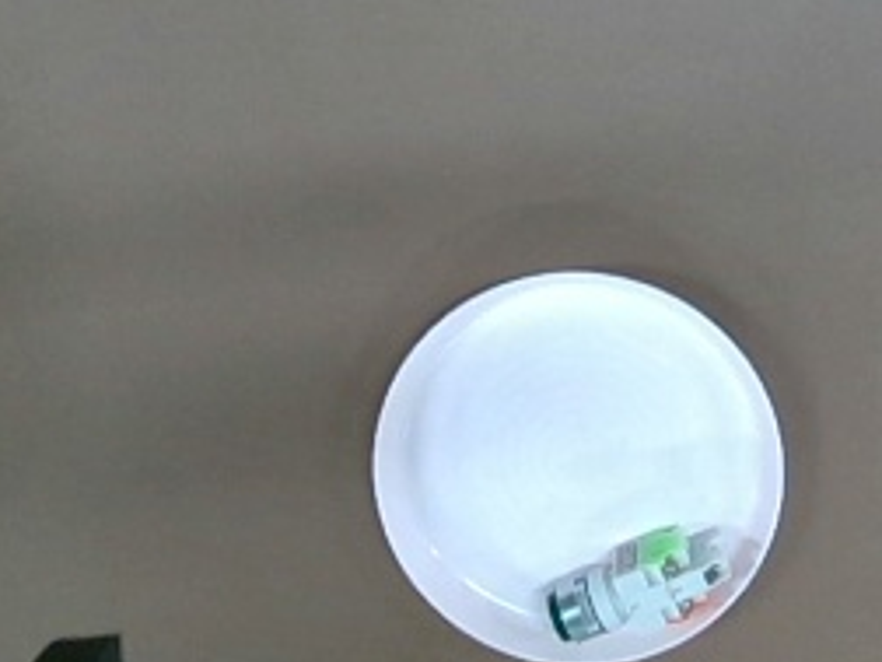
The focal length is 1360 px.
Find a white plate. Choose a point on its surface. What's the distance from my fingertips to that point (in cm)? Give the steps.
Where the fingertips would meet: pixel (528, 656), depth ≈ 16.4 cm
White plate: pixel (540, 439), depth ≈ 61.1 cm
Forward = object depth - fingertip depth = 61.1 - 16.4 = 44.7 cm
Right of the fingertips ≈ -2.4 cm
Down from the fingertips ≈ 6.5 cm
Straight-line distance = √(forward² + right² + down²) = √(44.7² + (-2.4)² + 6.5²) = 45.2 cm
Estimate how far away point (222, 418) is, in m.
0.624
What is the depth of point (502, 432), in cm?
61.2
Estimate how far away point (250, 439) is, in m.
0.625
